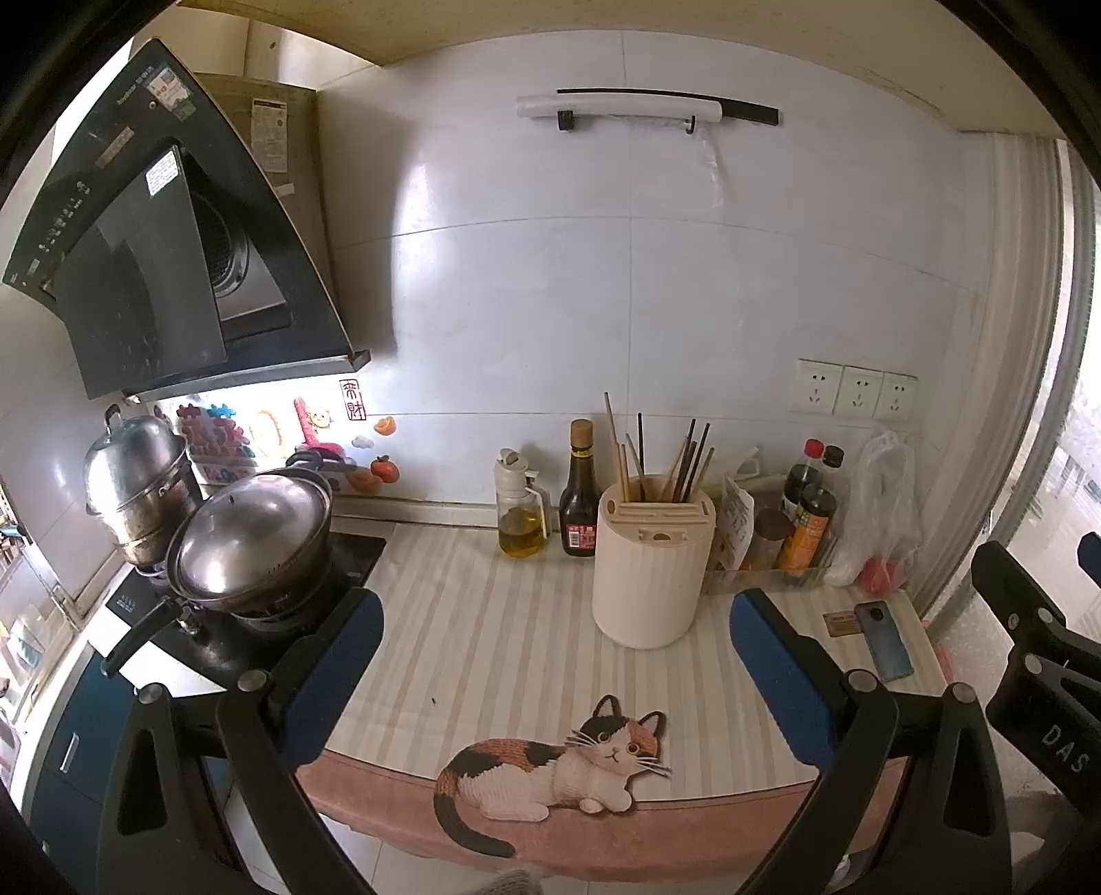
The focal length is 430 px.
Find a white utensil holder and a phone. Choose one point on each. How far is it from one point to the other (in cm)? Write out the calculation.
White utensil holder: at (651, 548), depth ≈ 45.6 cm
Phone: at (877, 623), depth ≈ 53.3 cm
Difference across the image ≈ 47.0 cm
Depth difference = 53.3 − 45.6 = 7.7 cm
Total distance = √(difference across the image² + depth difference²) = √(47.0² + 7.7²) = 47.6 cm
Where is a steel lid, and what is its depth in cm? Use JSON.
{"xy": [254, 527], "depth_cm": 56.7}
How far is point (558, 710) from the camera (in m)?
0.492
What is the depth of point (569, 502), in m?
0.668
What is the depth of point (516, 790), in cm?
39.8
